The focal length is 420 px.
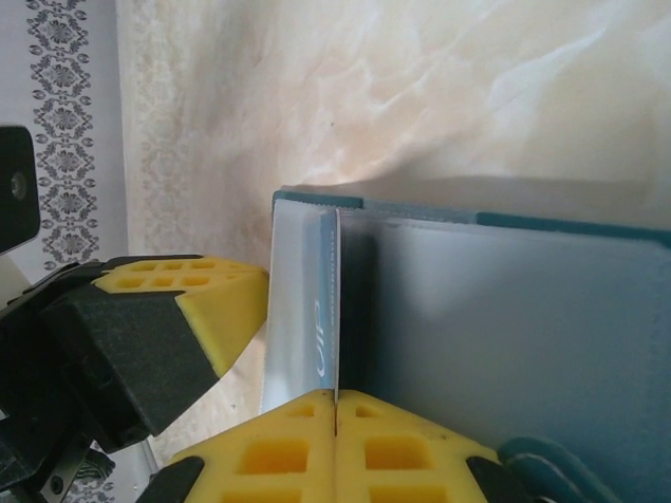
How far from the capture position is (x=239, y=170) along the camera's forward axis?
0.668ft

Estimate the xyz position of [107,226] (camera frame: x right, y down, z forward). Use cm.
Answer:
(-34.3, -3.7, 62.0)

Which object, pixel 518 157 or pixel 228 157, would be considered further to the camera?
pixel 228 157

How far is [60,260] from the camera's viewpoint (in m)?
0.592

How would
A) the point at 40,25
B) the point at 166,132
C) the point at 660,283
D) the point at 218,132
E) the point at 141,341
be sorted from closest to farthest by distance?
the point at 660,283
the point at 141,341
the point at 218,132
the point at 166,132
the point at 40,25

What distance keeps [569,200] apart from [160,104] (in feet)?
1.182

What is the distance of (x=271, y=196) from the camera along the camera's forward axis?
0.174 meters

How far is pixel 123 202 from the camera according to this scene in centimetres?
63.2

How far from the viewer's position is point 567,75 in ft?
0.232

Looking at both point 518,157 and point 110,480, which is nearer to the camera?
point 518,157

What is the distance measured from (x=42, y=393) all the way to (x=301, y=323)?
0.088 m

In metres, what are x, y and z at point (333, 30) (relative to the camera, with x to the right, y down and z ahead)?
(-0.001, -0.069, 0.129)

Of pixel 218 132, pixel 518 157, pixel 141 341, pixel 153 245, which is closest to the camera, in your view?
pixel 518 157

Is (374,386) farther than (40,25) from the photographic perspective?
No

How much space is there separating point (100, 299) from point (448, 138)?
119 mm

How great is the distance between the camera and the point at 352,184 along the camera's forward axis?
0.125 m

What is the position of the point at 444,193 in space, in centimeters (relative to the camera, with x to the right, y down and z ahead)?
(2.5, -1.3, 9.5)

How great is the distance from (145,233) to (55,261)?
0.775ft

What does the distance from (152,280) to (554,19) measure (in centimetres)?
14.5

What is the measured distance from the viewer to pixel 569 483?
6.7 cm

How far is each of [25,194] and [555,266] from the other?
0.171 m

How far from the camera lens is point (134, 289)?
0.146 m

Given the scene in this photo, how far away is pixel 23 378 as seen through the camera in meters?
0.128
